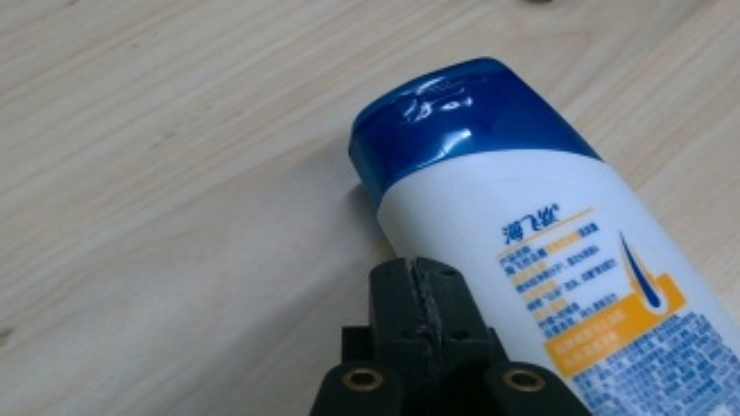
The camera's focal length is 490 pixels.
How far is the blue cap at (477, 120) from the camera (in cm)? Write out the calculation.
Real size ≈ 5.3 cm
Opposite edges: (350, 148), (549, 105)
Size in pixels = √((549 − 350)² + (148 − 105)²) = 204 px
Depth = focal length × real size ÷ size in pixels = 490 × 5.3 ÷ 204 = 12.7 cm
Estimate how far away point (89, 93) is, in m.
0.142
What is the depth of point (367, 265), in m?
0.132
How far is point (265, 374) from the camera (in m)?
0.122
